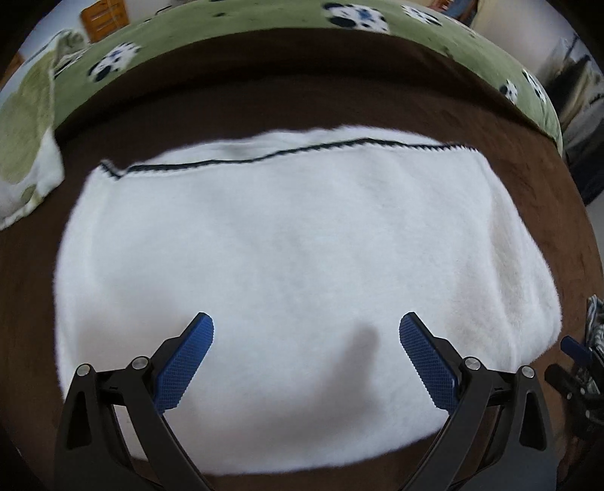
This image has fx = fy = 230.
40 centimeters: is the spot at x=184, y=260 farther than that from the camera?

No

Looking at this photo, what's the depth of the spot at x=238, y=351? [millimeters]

The camera is separated from the spot at x=238, y=351 by 150 millimeters.

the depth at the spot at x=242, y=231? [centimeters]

The spot at x=242, y=231 sits 18.2 centimeters from the camera.

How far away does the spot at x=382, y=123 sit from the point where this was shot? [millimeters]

The camera is separated from the spot at x=382, y=123 by 252 millimeters.

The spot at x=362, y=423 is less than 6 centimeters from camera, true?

No

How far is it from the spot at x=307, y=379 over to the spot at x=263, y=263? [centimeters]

Measured point to point, the spot at x=307, y=379 and the spot at x=263, y=263 are 9.2 centimeters apart.

